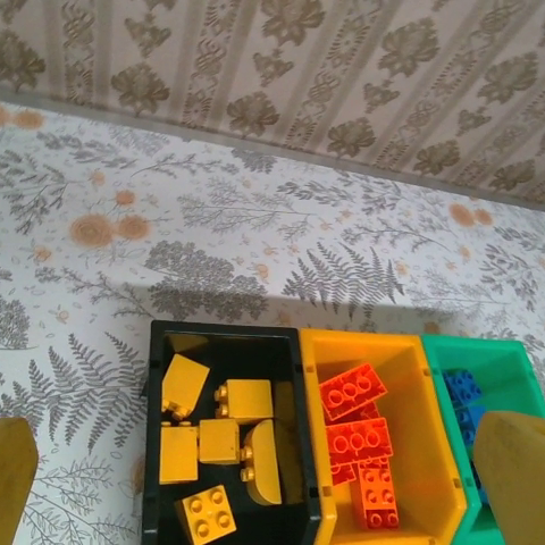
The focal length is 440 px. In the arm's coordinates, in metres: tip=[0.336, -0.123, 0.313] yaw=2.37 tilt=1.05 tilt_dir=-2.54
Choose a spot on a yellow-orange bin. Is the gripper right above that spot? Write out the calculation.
Yellow-orange bin: at (429, 494)
Spot straight below the gripper: (140, 511)
Error right in the image ≈ 0.233 m
Error up in the image ≈ 0.016 m
Image right, in the arm's axes = (cos(yaw), sin(yaw)) = (cos(2.37), sin(2.37)) = (-0.717, 0.697)
Image up, in the arm's axes = (-sin(yaw), cos(yaw)) = (-0.697, -0.717)
Move = error right × image right + error up × image up = 0.233 × (-0.717, 0.697) + 0.016 × (-0.697, -0.717) = (-0.178, 0.151) m
New position = tip + move = (0.336, -0.123) + (-0.178, 0.151) = (0.158, 0.028) m
Length of the move = √((-0.178)² + 0.151²) = 0.233 m
Lined up (within 0.02 m)? 0.233 ≥ 0.02, so no
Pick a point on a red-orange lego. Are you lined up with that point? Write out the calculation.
Red-orange lego: at (359, 386)
Spot straight below the gripper: (140, 511)
Error right in the image ≈ 0.183 m
Error up in the image ≈ 0.103 m
Image right, in the arm's axes = (cos(yaw), sin(yaw)) = (cos(2.37), sin(2.37)) = (-0.717, 0.697)
Image up, in the arm's axes = (-sin(yaw), cos(yaw)) = (-0.697, -0.717)
Move = error right × image right + error up × image up = 0.183 × (-0.717, 0.697) + 0.103 × (-0.697, -0.717) = (-0.203, 0.054) m
New position = tip + move = (0.336, -0.123) + (-0.203, 0.054) = (0.133, -0.069) m
Length of the move = √((-0.203)² + 0.054²) = 0.210 m
Lined up (within 0.02 m)? 0.210 ≥ 0.02, so no
